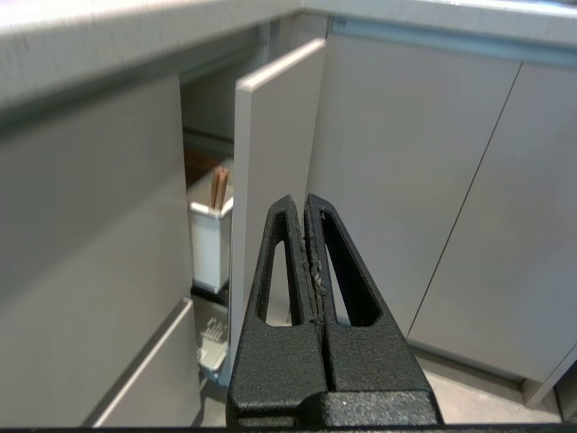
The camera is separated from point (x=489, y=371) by 106cm.
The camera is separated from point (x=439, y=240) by 85cm.
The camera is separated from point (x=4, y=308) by 28cm.
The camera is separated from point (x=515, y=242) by 79cm.
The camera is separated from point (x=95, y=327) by 40cm.
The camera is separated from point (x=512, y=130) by 69cm.
